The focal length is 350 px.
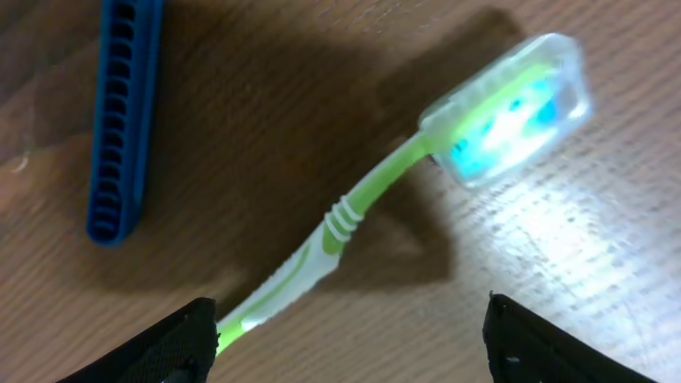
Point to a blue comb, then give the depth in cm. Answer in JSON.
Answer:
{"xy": [126, 112], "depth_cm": 8.7}

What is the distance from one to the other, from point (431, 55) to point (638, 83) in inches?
2.16

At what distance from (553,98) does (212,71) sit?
8.5cm

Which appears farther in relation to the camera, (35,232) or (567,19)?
(35,232)

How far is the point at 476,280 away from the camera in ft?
0.35

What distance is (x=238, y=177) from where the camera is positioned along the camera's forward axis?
3.91 inches

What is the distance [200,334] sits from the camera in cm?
8.8

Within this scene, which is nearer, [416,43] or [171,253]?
[416,43]

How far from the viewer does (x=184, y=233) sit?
0.10m

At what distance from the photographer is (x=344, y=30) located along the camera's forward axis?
0.285 ft

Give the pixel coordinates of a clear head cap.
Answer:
[513, 115]

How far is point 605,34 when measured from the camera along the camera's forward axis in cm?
8.6

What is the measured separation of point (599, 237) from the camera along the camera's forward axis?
4.03 inches

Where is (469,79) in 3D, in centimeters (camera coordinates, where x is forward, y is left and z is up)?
(8.9, -3.3, 2.9)

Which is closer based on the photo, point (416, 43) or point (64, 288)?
point (416, 43)

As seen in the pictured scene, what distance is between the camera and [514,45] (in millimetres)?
87

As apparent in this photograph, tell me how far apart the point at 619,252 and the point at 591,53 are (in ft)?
0.20

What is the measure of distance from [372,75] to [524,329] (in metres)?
0.07

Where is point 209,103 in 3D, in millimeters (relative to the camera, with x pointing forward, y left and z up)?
(93, 36, 24)
